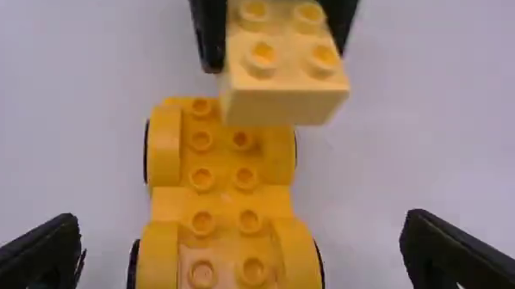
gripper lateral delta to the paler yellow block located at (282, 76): Right: 1 centimeter
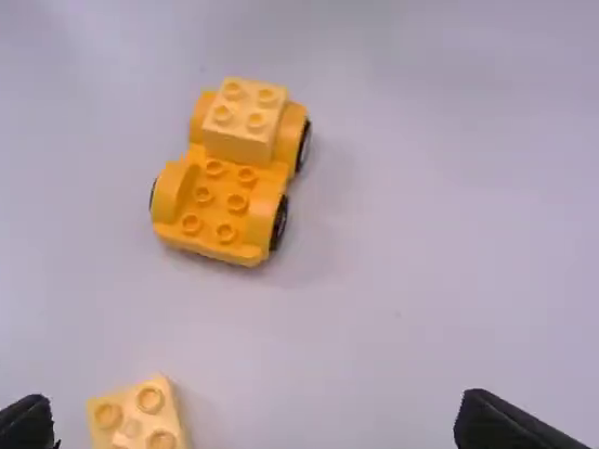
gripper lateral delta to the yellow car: Left: 2 centimeters
